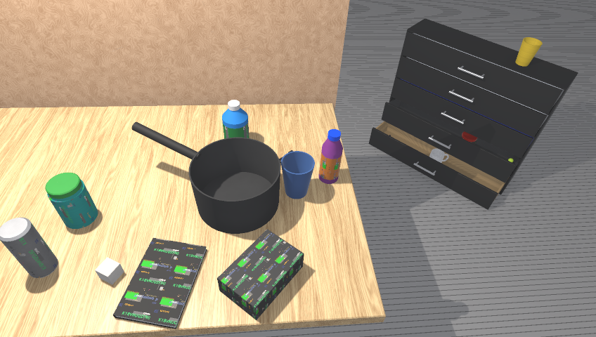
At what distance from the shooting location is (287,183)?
2.987 feet

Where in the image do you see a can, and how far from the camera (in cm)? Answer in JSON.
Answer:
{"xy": [28, 247], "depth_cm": 70.7}

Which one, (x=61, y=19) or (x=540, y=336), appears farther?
(x=540, y=336)

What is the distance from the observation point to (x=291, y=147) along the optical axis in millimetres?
1082

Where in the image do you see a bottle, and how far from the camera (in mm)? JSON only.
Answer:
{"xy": [331, 157], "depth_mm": 923}

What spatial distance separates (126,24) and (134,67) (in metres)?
0.127

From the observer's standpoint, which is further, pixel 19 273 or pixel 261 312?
pixel 19 273

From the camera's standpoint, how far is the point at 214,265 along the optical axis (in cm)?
80.9

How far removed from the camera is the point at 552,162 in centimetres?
238.9

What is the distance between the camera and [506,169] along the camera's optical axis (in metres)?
1.993

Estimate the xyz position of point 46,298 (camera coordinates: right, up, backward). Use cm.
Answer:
(-48.2, -24.8, -74.3)

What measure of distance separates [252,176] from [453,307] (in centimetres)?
120.7

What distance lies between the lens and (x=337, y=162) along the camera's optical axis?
939 millimetres

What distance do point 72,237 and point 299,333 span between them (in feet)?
3.383

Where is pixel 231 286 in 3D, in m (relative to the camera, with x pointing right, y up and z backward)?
(-0.123, -0.219, -0.722)

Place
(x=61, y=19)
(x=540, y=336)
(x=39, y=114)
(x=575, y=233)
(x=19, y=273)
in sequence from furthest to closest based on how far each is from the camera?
(x=575, y=233)
(x=540, y=336)
(x=39, y=114)
(x=61, y=19)
(x=19, y=273)

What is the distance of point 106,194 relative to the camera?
931 millimetres

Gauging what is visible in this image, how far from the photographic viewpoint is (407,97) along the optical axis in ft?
7.363

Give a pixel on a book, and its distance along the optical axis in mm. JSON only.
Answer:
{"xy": [162, 283], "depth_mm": 762}

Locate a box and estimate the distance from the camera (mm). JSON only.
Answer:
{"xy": [261, 273], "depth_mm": 744}

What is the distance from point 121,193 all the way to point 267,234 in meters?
0.391
